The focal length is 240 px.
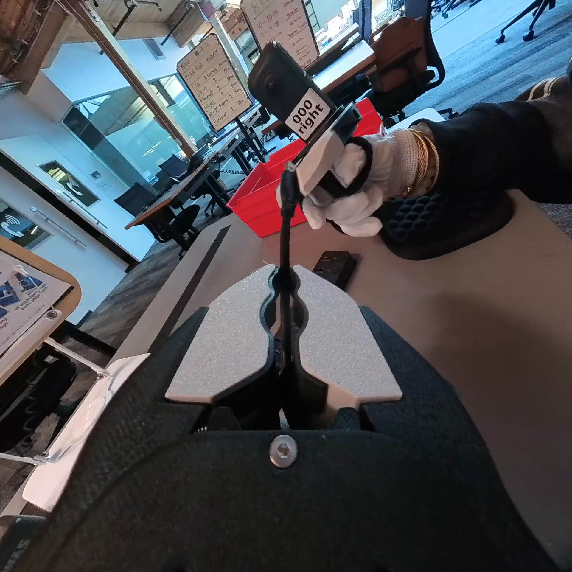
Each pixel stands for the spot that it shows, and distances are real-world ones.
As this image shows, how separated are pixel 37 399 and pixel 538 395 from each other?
6.146 ft

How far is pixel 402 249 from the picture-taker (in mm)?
280

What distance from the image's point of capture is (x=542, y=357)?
0.534ft

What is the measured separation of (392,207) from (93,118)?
6118 mm

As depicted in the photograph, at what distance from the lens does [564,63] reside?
1601 mm

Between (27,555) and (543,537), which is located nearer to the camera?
(27,555)

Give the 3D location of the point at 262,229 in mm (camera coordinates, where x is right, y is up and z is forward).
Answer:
(-52, 124, 525)

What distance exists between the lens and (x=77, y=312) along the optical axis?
382.8 cm

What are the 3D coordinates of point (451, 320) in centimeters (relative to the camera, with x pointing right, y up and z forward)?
(14.5, -3.0, 21.0)

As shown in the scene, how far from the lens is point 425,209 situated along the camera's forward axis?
0.961ft

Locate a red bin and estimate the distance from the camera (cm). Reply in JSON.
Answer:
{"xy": [263, 201], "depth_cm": 46.0}

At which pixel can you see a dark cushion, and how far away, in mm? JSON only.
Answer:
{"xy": [449, 222], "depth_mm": 261}

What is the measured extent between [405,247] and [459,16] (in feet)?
19.88

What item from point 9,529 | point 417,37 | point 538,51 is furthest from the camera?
point 538,51

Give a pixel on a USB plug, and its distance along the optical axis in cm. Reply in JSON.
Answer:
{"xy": [287, 182], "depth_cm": 15.7}

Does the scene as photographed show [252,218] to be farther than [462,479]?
Yes

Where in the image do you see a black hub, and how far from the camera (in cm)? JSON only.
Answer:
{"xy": [335, 267], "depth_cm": 30.6}

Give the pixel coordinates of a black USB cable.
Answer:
(283, 235)

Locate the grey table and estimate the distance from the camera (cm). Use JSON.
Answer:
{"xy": [449, 309], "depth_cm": 21.7}

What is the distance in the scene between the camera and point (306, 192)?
156 millimetres

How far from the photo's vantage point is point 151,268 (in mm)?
3869

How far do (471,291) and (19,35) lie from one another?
617.6 centimetres

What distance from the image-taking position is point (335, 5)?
13.007 ft
